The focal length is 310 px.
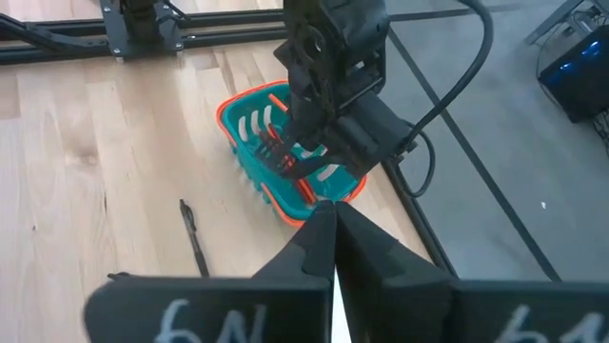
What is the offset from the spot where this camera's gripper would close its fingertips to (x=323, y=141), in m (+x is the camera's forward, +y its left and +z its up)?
(0.234, -0.011, 0.051)

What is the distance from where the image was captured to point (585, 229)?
1885 millimetres

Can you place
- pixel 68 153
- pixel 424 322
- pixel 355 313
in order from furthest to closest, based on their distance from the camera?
1. pixel 68 153
2. pixel 355 313
3. pixel 424 322

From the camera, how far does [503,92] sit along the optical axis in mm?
2279

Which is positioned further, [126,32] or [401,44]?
[401,44]

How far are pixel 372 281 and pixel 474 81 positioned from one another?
8.521 ft

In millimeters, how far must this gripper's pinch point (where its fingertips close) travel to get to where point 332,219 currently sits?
19

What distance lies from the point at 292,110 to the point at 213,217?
0.772 ft

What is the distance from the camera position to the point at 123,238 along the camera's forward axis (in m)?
0.445

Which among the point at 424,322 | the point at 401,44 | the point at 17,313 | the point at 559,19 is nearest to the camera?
the point at 424,322

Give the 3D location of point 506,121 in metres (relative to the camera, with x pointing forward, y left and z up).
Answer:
(2.146, -1.423, 0.347)

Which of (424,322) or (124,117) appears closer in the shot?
(424,322)

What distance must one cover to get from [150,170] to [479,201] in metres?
1.796

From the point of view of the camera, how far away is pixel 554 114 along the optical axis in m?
2.324

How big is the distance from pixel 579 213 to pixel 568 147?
0.540 metres

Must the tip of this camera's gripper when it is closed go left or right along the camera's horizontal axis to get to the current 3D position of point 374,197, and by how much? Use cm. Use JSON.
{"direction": "right", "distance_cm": 12.3}

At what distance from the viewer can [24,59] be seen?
52.0 centimetres

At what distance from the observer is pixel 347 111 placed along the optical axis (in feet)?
0.959

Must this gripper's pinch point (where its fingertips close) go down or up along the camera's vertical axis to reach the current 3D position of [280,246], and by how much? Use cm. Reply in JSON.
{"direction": "down", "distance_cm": 10.2}

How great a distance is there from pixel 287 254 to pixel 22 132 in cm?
59.8

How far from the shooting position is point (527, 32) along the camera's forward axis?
9.019 ft

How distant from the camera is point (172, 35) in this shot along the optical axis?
597 mm

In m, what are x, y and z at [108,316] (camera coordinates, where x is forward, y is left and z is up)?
(0.036, 0.023, -0.017)

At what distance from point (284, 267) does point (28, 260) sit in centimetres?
50.8

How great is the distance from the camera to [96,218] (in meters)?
0.448

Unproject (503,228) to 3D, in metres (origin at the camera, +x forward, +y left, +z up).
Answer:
(1.729, -1.131, -0.321)
